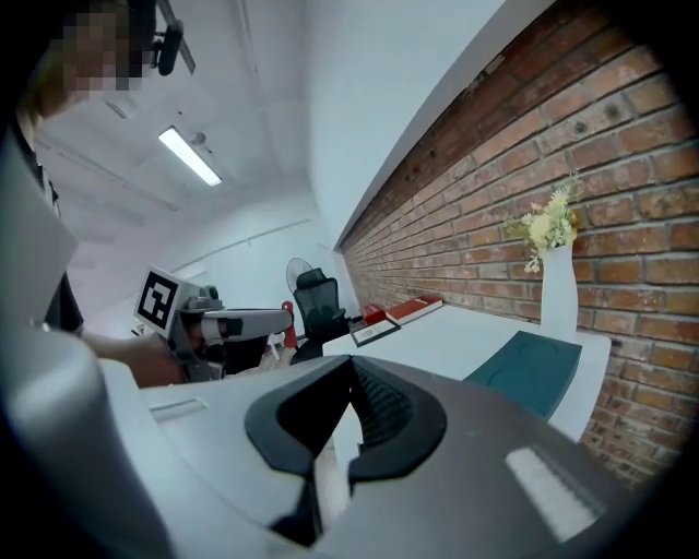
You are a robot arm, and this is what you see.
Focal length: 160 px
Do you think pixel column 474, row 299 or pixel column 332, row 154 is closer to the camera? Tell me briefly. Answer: It looks like pixel column 474, row 299 is nearer.
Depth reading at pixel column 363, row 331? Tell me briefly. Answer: The depth is 74.9 cm.
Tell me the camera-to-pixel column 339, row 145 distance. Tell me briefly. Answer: Pixel column 339, row 145 sits about 94.4 cm away.
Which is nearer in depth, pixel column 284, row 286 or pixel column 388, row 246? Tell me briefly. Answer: Pretty sure it's pixel column 388, row 246.
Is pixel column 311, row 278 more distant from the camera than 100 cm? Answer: yes
